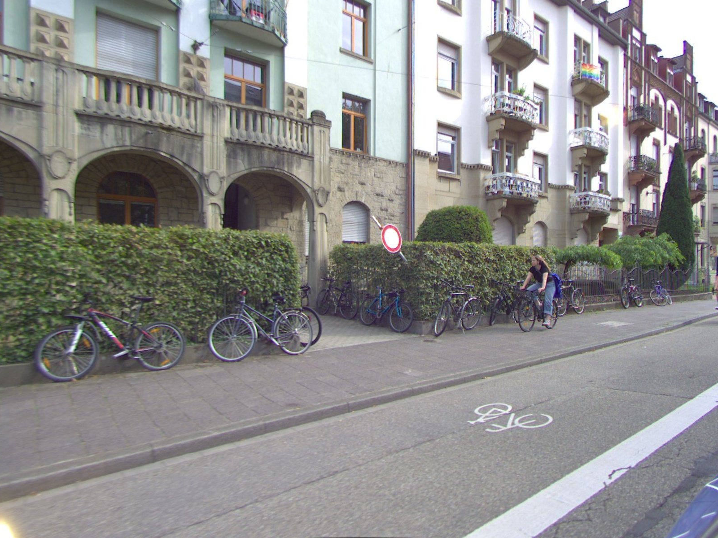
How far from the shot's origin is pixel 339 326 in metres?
9.95

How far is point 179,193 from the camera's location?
11.7 metres

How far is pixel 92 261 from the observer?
19.0 ft

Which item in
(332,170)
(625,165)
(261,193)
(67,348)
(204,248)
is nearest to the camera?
(67,348)

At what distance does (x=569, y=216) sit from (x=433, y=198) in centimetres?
1046

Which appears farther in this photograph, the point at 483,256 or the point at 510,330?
the point at 483,256

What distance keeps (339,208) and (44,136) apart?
869 cm

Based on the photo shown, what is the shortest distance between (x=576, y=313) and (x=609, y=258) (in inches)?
237

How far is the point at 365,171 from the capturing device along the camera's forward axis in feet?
52.7

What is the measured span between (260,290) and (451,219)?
21.8 feet

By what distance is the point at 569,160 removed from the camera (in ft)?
80.2

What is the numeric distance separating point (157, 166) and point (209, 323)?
617cm

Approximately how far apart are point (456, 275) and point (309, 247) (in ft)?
14.5

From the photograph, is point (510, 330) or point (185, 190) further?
point (185, 190)

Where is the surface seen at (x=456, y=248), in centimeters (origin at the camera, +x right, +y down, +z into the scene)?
(226, -45, 1029)

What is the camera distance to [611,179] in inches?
1124

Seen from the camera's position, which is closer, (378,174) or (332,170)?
(332,170)

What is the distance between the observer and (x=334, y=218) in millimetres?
15298

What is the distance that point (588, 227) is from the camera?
2615 cm

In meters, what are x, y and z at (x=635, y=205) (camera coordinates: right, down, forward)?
(19.62, -4.34, 31.39)

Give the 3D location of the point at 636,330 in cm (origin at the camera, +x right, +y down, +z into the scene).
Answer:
(635, 136, 1018)

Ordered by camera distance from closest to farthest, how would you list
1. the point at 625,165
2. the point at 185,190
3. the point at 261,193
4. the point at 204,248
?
1. the point at 204,248
2. the point at 185,190
3. the point at 261,193
4. the point at 625,165

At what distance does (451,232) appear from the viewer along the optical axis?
39.5 feet
